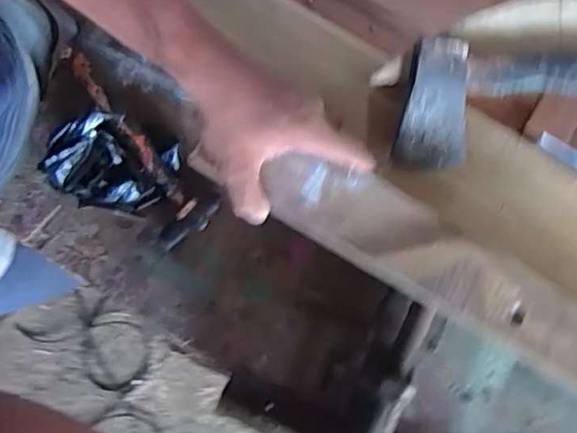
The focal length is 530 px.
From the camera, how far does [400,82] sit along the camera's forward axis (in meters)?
0.49

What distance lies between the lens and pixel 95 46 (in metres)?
0.67

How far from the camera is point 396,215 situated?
1.453 feet

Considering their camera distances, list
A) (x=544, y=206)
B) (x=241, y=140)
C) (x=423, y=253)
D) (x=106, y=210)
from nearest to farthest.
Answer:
(x=241, y=140) → (x=423, y=253) → (x=544, y=206) → (x=106, y=210)

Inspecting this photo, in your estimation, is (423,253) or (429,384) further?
(429,384)

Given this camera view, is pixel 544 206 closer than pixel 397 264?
No

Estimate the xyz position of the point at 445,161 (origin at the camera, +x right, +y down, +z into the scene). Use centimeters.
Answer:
(15.2, -5.2, 49.5)

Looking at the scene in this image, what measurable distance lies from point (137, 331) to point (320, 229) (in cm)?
115.8

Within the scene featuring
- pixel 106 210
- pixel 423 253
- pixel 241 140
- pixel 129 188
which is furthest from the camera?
pixel 106 210

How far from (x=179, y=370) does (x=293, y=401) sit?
958 mm

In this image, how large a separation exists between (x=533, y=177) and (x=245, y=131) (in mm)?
291

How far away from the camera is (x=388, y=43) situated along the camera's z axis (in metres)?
0.55

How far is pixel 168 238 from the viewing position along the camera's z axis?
0.61m

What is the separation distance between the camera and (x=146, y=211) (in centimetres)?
63.3

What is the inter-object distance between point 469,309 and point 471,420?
0.635 ft

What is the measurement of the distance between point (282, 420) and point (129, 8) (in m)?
0.41

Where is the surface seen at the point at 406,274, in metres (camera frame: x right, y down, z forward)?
(0.099, 0.048, 0.442)

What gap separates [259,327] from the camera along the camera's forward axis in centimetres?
60.9

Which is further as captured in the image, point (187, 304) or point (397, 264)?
point (187, 304)

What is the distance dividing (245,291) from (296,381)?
112 millimetres

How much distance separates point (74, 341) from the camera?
4.970 feet

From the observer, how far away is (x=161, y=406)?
1.47 m

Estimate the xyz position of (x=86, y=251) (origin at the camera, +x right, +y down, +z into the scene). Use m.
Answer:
(-0.226, 0.037, 0.640)
